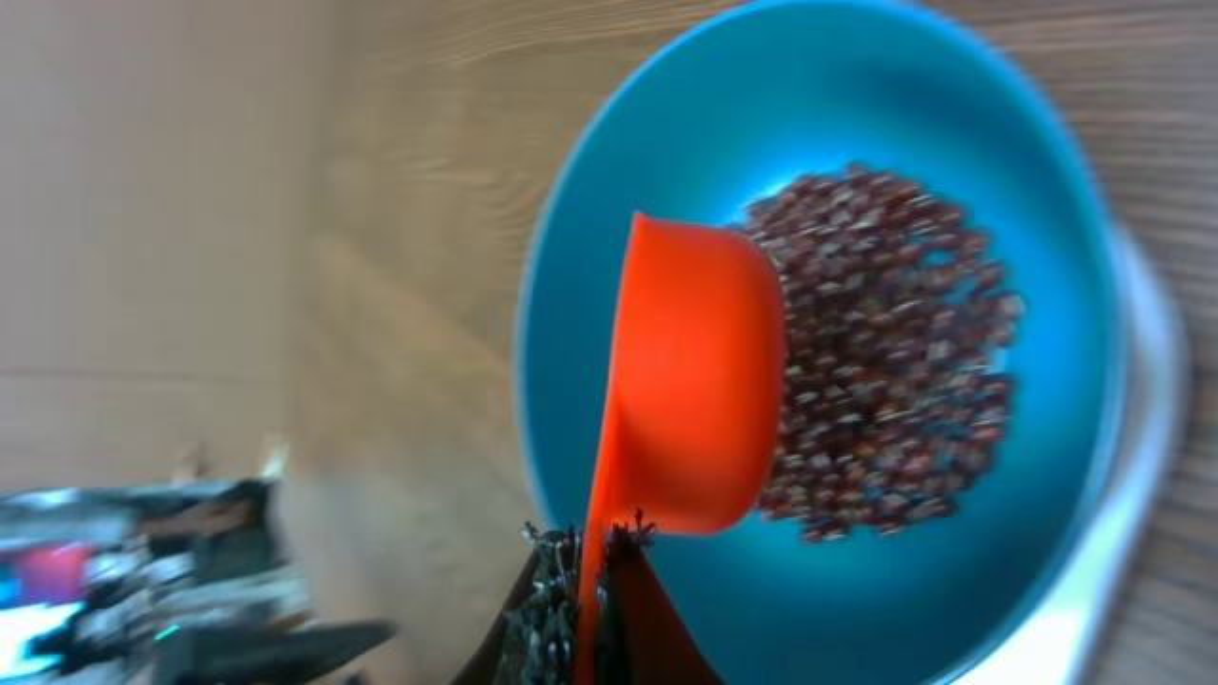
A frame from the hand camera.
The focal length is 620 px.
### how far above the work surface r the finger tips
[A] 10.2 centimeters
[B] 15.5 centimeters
B

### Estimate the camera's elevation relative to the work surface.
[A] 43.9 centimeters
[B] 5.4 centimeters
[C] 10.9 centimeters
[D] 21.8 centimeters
D

